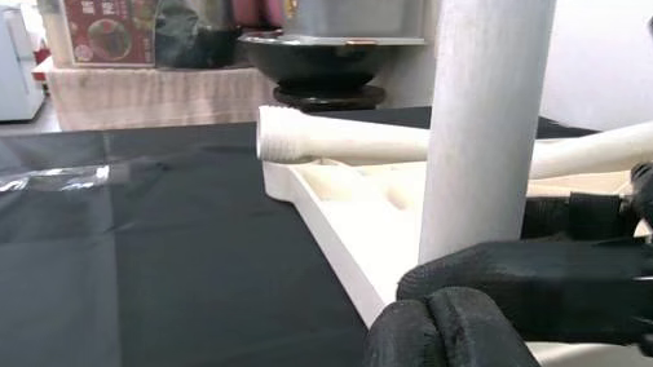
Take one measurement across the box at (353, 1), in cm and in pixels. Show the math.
Physical span ≈ 27.1 cm
Opposite edges: (280, 0), (423, 2)
Span in the image = √((423 - 280)² + (2 - 0)²) = 143 px
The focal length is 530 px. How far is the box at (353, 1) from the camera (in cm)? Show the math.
Depth = focal length × physical span / span in the image = 530 × 27.1 / 143 = 100.4 cm
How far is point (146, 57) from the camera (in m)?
1.111
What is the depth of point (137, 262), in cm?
34.2
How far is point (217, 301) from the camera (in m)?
0.306
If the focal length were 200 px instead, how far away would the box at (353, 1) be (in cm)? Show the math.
Depth = focal length × physical span / span in the image = 200 × 27.1 / 143 = 37.9 cm
